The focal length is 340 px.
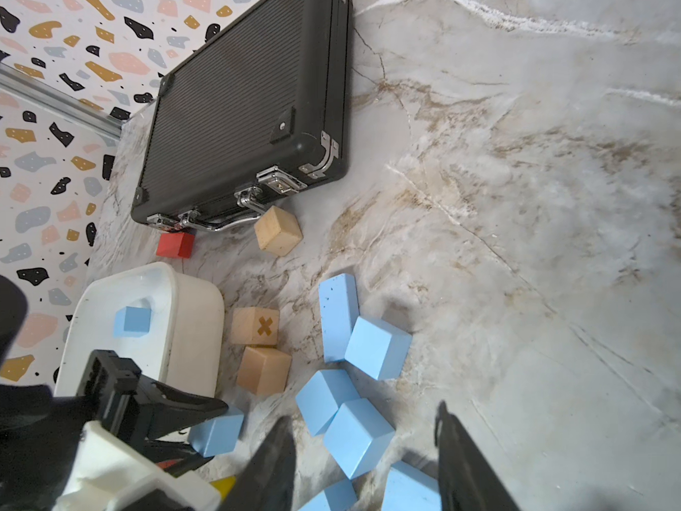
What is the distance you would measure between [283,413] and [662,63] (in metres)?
0.352

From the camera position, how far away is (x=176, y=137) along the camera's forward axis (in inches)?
16.37

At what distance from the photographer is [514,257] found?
21.1cm

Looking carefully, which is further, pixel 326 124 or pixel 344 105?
pixel 344 105

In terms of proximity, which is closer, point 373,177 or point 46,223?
point 373,177

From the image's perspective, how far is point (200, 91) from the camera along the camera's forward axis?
406 millimetres

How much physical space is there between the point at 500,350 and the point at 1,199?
858 millimetres

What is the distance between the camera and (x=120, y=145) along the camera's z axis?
730mm

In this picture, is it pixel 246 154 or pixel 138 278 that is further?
pixel 138 278

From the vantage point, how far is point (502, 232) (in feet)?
0.717

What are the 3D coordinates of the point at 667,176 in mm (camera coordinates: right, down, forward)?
(178, -40, 170)

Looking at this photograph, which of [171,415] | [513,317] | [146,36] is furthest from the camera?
[146,36]

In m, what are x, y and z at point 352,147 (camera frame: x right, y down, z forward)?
(0.012, -0.096, 0.322)

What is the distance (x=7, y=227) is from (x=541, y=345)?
0.866 metres

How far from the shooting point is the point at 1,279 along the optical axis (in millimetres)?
182

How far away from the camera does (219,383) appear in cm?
36.4

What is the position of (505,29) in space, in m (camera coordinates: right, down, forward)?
(0.128, -0.163, 0.247)

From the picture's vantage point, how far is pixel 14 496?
20.1cm

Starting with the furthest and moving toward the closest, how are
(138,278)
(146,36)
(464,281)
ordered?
(146,36) > (138,278) > (464,281)

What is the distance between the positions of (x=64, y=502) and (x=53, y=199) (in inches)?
28.10

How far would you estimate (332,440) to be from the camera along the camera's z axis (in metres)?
0.233

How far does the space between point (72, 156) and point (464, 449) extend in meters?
0.920

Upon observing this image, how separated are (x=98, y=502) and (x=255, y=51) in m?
0.353
